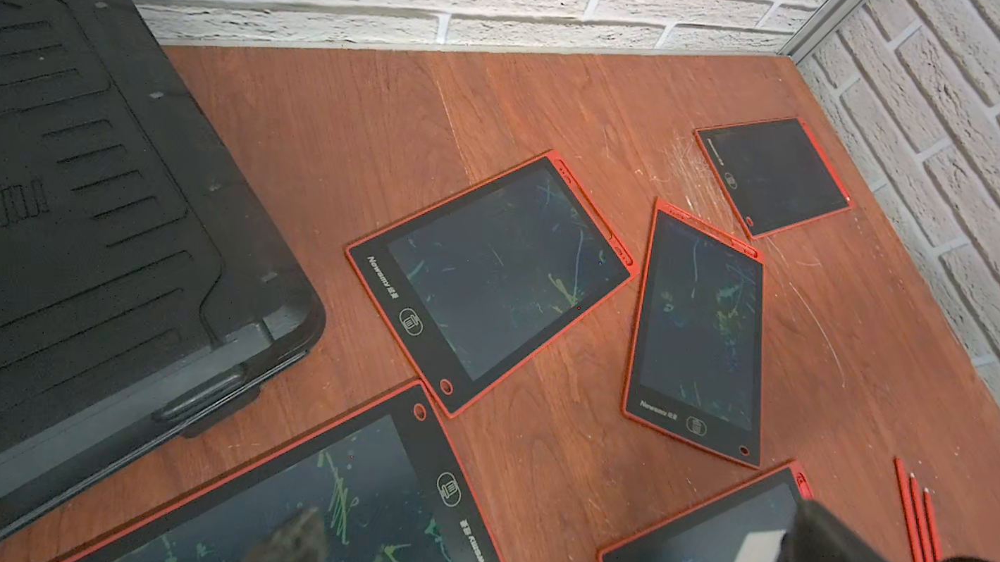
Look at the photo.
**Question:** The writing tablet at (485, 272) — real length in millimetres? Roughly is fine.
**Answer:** 215 mm

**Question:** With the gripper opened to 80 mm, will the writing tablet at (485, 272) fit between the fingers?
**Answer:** no

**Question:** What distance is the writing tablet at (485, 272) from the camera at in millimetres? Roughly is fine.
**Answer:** 395 mm

